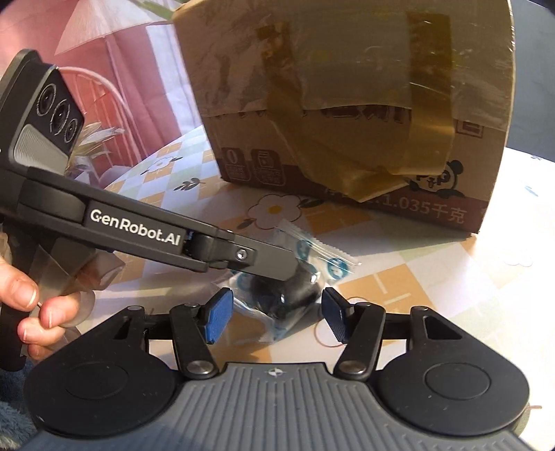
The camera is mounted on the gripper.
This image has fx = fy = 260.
camera to the spot at (143, 122) longer than camera to the spot at (67, 168)? Answer in JSON. -> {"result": true}
What's the depth of the spot at (236, 169) in this frame? In cm, please. Answer in JSON. -> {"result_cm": 28.2}
Is the spot at (178, 31) in excess of 40 cm from the lens? Answer in JSON. -> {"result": false}
Are the camera and the spot at (270, 297) less than 30 cm apart? Answer in JSON. -> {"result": true}
Find the distance between the spot at (386, 223) and the camera. In cm, please. Answer in JSON. -> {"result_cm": 20.8}
Estimate the distance between the camera and the spot at (246, 133). In cm, please. Answer in JSON. -> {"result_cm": 23.7}
For the log: distance between the spot at (270, 297) and the spot at (143, 122)? In cm, please. Answer in JSON. -> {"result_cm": 53.8}
What is the true 3D distance from the spot at (236, 169) to the spot at (246, 133)? In cm, please. Answer in JSON. -> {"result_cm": 5.4}
